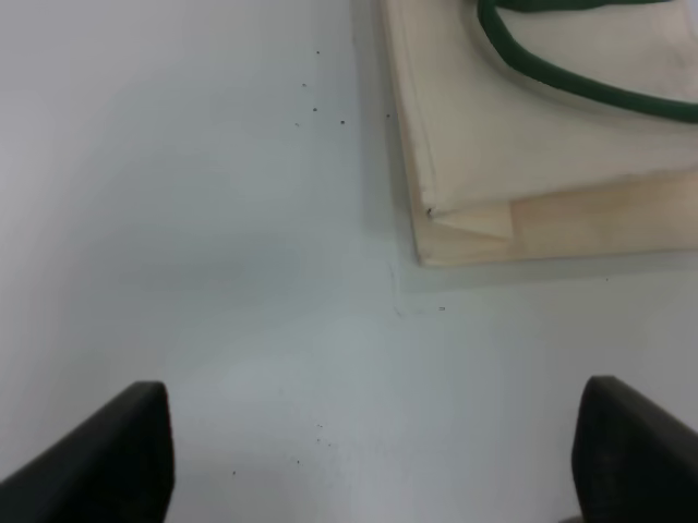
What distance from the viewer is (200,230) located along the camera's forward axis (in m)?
0.419

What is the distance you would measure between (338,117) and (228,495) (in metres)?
0.262

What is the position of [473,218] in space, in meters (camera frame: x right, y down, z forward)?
(0.069, -0.027, 0.384)

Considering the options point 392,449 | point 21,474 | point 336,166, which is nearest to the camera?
point 21,474

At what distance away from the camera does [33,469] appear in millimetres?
91

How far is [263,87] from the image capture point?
0.483 metres

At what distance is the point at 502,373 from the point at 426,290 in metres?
0.065

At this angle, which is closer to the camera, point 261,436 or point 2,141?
point 261,436

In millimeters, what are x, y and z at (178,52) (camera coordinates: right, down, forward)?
(-133, -160, 501)

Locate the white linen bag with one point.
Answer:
(567, 153)

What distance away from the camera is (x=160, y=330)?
385mm

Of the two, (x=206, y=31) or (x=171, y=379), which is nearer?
(x=171, y=379)

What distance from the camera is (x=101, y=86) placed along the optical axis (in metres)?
0.484

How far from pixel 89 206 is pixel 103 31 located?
16.8 centimetres

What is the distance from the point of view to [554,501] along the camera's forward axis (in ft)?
1.105

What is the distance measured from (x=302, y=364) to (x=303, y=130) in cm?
17.4

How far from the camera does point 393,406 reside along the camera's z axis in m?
0.362

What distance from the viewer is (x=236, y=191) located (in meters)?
0.435
